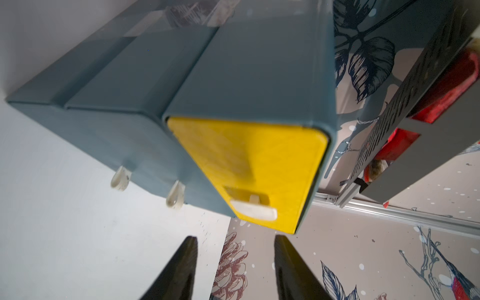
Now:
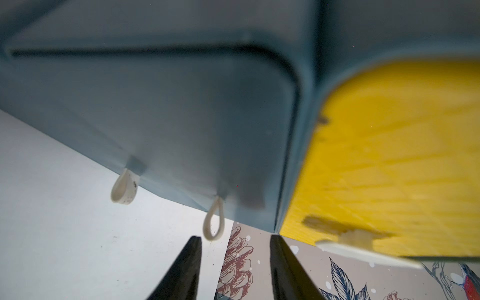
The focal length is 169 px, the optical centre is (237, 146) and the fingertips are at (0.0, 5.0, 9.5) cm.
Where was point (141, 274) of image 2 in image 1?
[136, 257]
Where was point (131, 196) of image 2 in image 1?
[124, 185]
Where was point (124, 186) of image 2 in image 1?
[119, 177]
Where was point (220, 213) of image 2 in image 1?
[179, 190]
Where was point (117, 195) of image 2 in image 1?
[114, 184]
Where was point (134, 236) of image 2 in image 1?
[129, 224]
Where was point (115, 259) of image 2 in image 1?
[114, 240]
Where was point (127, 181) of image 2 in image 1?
[122, 174]
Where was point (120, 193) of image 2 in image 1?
[117, 182]
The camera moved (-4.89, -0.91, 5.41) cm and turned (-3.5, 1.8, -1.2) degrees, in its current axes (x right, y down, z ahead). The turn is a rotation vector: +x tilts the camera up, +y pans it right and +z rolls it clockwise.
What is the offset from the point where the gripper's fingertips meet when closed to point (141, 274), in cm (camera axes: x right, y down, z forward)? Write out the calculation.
Match in image 1: (136, 257)
Lens distortion: small
With the camera's turn undone = (136, 257) rotated by (3.5, -1.8, 1.2) degrees = (130, 243)
Parallax in y = 243 - 274 = -31 px
Pixels from centre = 243 - 146 = 97 px
Depth = (focal length * move down - pixels from centre * move ahead) / parallax = (169 * (-0.91) - 97 * 5.41) / (-31) = (-153.79 - 524.77) / (-31) = -678.56 / (-31) = 21.9 cm
Right of the camera ~ -12.4 cm
Down from the camera ~ 15.7 cm
Offset = (right, down, depth) - fingertips = (-12.4, 15.7, 21.9) - (0.0, 5.0, 9.5) = (-12.4, 10.7, 12.4) cm
Between the fingers? no
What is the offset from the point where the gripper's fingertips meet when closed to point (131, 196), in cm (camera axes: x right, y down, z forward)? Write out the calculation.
Match in image 1: (124, 185)
Lens distortion: small
With the camera's turn undone = (124, 185) rotated by (3.5, -1.8, 1.2) degrees = (117, 173)
Parallax in y = 173 - 196 = -23 px
Pixels from centre = 173 - 146 = 27 px
Depth = (focal length * move down - pixels from centre * move ahead) / parallax = (169 * (-0.91) - 27 * 5.41) / (-23) = (-153.79 - 146.07) / (-23) = -299.86 / (-23) = 13.0 cm
Right of the camera ~ -8.1 cm
Down from the camera ~ 3.6 cm
Offset = (right, down, depth) - fingertips = (-8.1, 3.6, 13.0) - (0.0, 5.0, 9.5) = (-8.1, -1.4, 3.5) cm
Between the fingers? no
